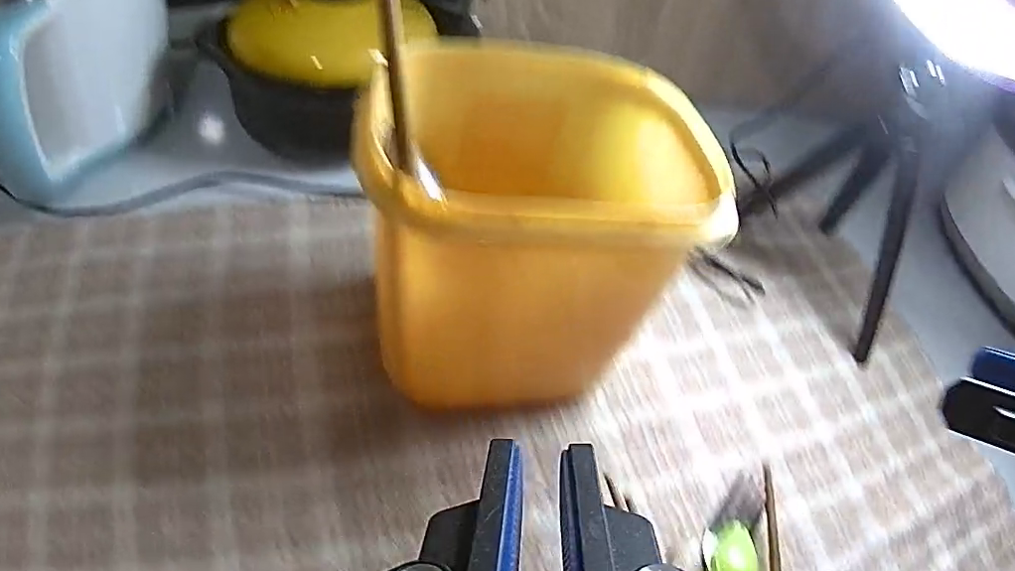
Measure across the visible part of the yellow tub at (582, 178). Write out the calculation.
True span ≈ 17.1 cm
Edges: (527, 45), (569, 397)
Span in the image = sqrt((569 - 527)^2 + (397 - 45)^2) = 354 px
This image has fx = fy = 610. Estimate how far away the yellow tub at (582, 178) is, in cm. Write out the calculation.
Depth = focal length * true span / span in the image = 610 * 17.1 / 354 = 29.5 cm
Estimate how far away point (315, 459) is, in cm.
26.4
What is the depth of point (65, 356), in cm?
25.4
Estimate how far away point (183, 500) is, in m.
0.232
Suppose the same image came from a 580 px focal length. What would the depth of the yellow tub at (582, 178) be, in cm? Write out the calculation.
Depth = focal length * true span / span in the image = 580 * 17.1 / 354 = 28.0 cm
